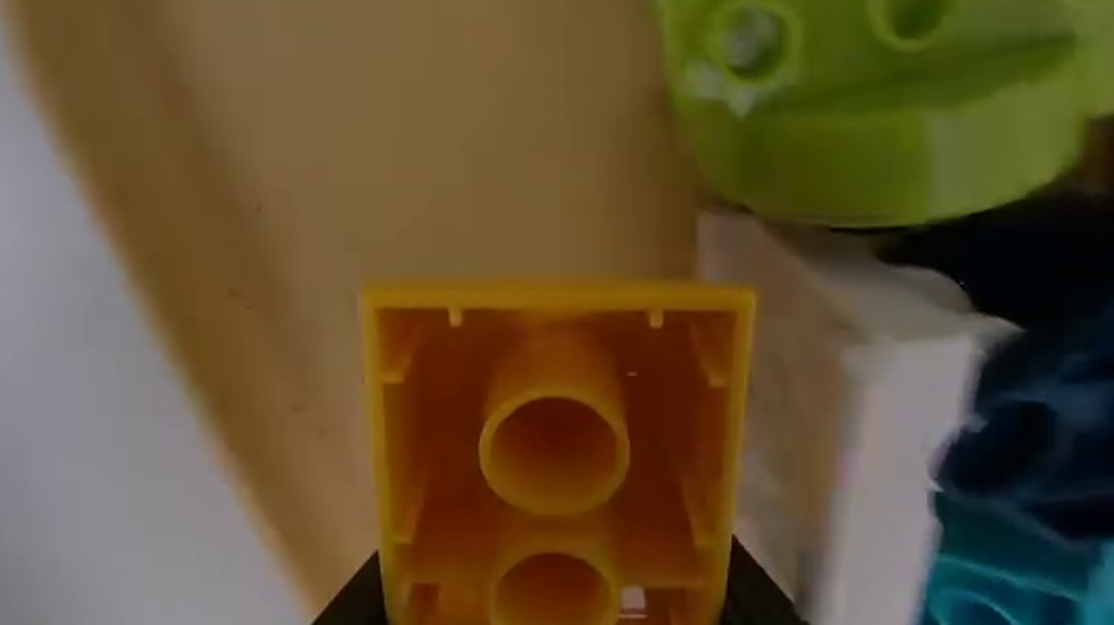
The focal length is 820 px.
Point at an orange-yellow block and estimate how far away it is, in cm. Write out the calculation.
Pixel: (558, 424)
Edge pixels: (383, 532), (730, 532)
Span in pixels = 730 - 383 = 347 px
Physical span ≈ 3.2 cm
Distance = focal length · physical span / span in pixels = 820 · 3.2 / 347 = 7.6 cm
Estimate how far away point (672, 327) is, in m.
0.077
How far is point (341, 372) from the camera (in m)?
0.126
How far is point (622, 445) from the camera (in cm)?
7.2
